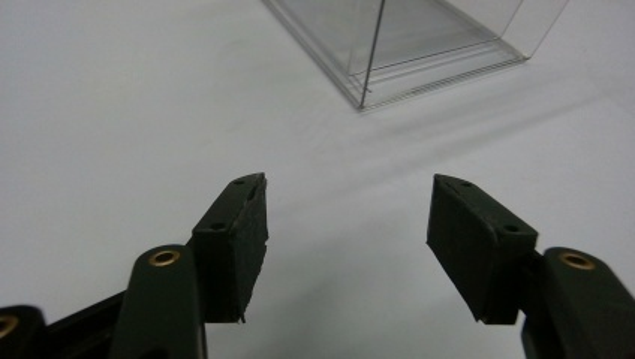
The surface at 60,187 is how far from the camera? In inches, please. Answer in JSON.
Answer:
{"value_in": 6.0}
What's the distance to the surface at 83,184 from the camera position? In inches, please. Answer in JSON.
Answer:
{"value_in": 6.1}
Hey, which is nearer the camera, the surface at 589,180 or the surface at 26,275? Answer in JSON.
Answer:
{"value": "surface at 26,275"}
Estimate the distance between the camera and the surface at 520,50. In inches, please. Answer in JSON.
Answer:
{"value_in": 9.9}
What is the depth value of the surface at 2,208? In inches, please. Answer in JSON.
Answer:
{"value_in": 5.7}
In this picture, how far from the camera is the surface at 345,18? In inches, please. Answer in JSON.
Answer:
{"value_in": 7.0}
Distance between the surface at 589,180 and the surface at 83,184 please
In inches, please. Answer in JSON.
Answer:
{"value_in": 10.4}
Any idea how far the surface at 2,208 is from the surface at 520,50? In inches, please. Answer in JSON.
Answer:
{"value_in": 13.3}
